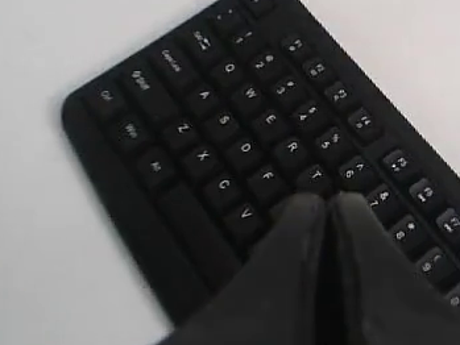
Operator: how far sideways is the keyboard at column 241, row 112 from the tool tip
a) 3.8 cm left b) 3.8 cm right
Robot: a) 3.8 cm left
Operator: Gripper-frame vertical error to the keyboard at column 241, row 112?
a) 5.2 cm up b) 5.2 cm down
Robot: b) 5.2 cm down
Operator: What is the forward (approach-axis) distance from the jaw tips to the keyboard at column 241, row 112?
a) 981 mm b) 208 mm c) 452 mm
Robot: b) 208 mm
